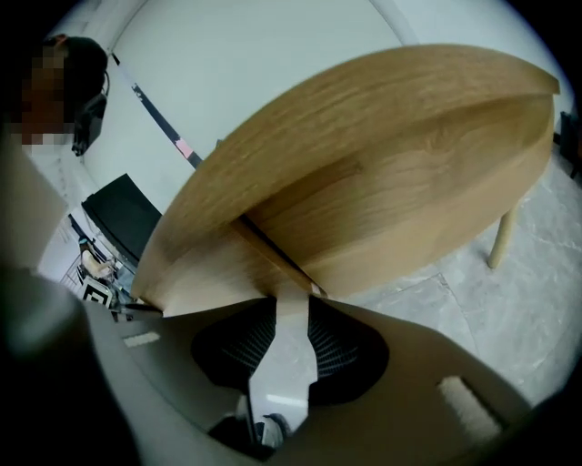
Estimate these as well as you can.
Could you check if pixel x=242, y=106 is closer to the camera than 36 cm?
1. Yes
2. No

2. No

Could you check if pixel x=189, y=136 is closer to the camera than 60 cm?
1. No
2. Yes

1. No

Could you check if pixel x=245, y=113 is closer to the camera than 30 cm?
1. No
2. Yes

1. No

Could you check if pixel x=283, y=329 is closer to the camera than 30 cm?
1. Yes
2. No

2. No

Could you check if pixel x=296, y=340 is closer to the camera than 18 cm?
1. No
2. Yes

1. No

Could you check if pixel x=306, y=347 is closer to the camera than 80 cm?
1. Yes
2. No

1. Yes

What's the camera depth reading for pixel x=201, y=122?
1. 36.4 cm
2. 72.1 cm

2. 72.1 cm

